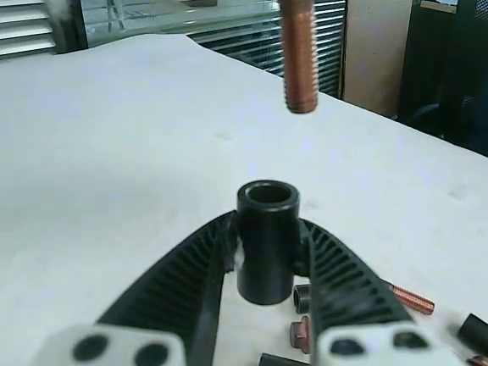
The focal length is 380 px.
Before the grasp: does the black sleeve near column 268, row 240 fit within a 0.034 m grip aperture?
yes

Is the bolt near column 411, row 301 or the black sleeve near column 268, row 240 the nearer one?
the black sleeve

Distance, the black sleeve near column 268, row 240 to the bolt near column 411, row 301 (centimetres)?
approx. 17.1 cm

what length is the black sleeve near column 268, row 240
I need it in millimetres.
approx. 42 mm

